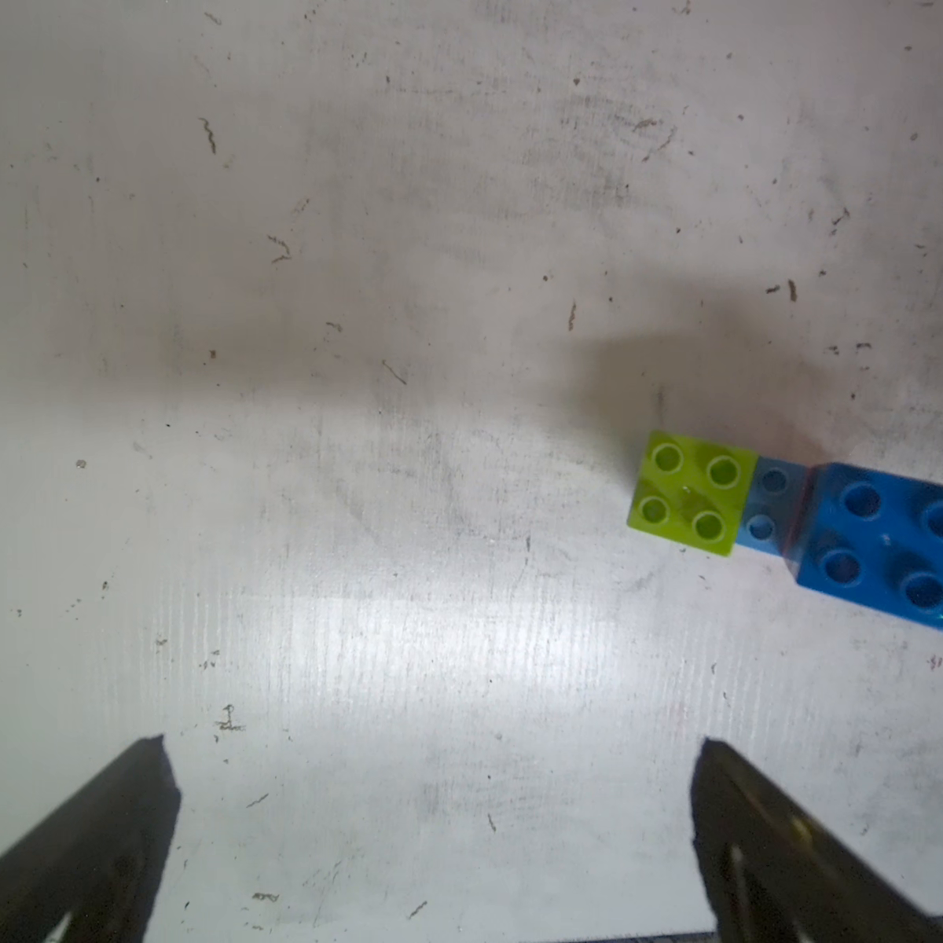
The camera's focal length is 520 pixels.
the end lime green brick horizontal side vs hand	right
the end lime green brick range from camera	17.8 cm
